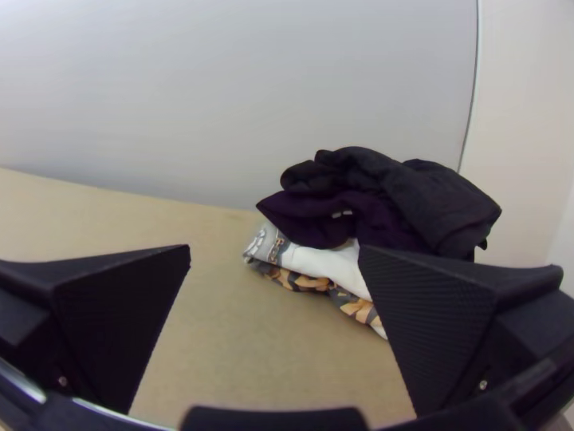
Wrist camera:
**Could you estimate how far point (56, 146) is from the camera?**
I'd say 50.5 centimeters.

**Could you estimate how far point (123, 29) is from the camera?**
I'd say 42.9 centimeters.

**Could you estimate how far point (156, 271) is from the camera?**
I'd say 7.9 centimeters.

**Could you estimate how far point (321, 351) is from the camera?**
I'd say 25.9 centimeters.

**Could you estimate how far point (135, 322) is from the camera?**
I'd say 6.7 centimeters.

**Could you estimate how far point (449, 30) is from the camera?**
I'd say 50.8 centimeters.

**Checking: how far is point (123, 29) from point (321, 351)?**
Best guess: 70.7 centimeters.

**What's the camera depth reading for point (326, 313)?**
About 31.7 centimeters from the camera.

